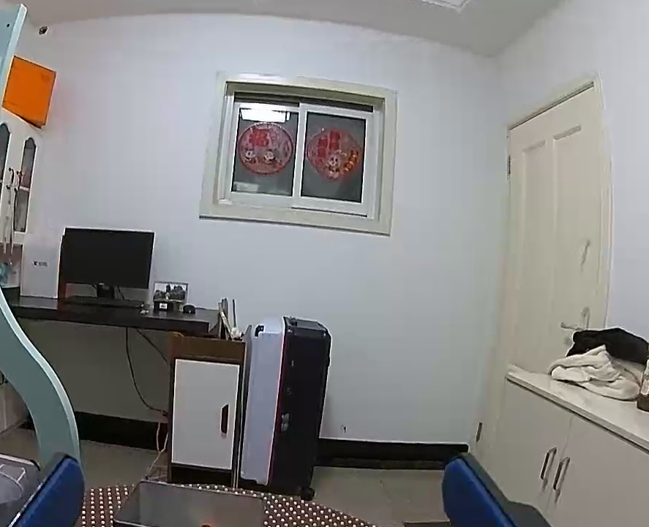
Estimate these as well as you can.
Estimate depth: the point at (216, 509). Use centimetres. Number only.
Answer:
42
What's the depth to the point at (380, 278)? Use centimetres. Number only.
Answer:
241
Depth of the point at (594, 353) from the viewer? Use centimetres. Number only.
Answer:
121
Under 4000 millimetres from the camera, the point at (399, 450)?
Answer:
yes
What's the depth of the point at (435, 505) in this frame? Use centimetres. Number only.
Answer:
186
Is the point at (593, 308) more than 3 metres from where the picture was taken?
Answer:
no
